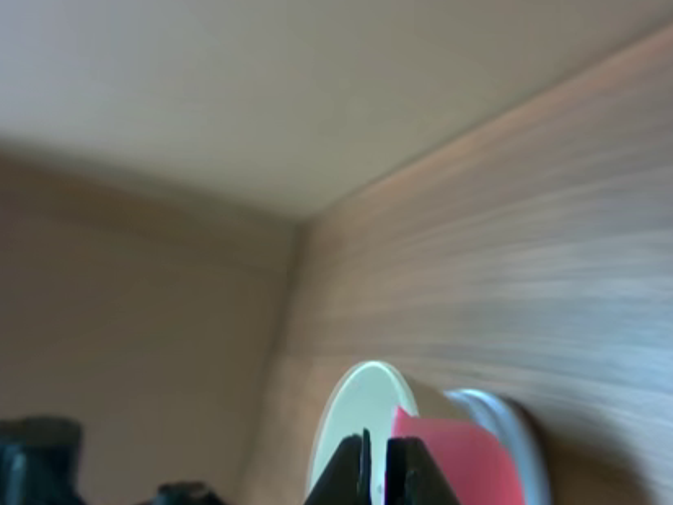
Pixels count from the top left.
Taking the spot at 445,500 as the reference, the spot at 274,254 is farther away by 1022mm.
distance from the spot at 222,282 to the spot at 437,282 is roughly 629mm
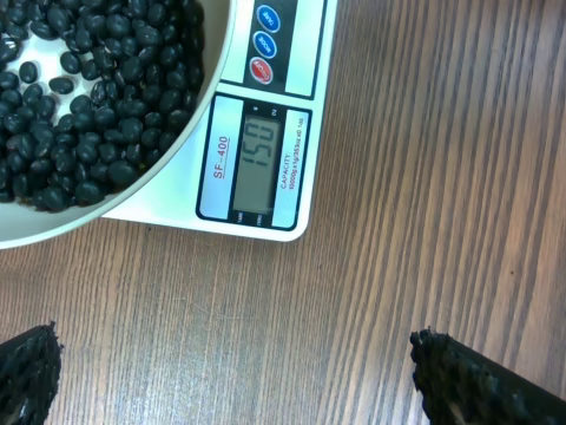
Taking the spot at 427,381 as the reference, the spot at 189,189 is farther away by 95mm.
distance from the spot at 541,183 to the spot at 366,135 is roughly 113mm
